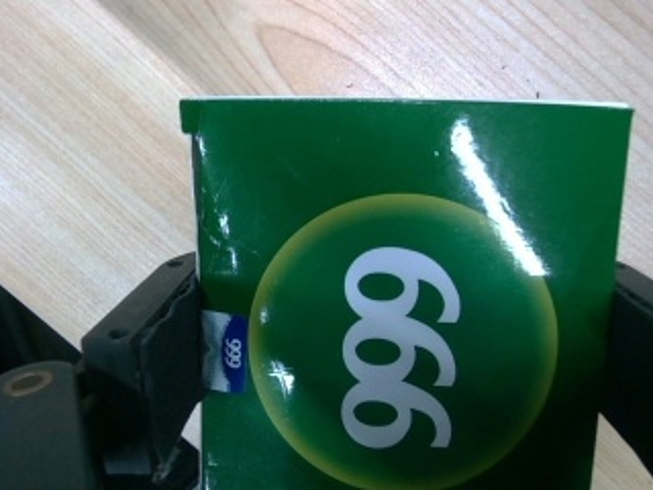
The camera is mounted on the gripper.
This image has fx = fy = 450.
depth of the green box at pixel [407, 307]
~76 mm

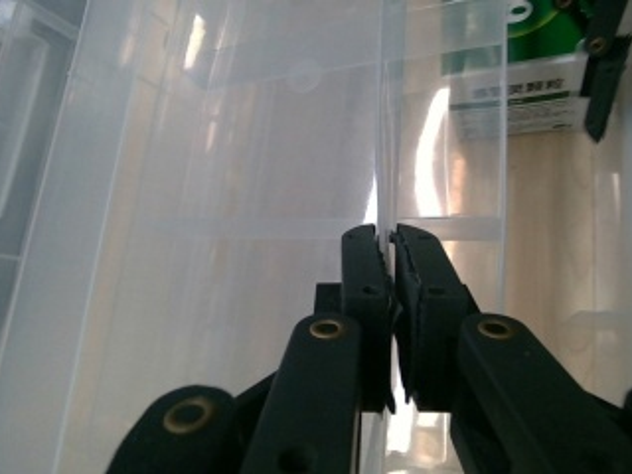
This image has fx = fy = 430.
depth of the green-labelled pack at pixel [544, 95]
~225 mm

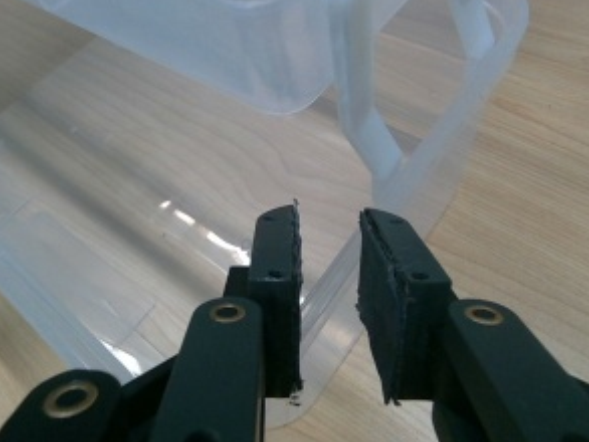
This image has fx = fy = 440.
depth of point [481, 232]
~216 mm

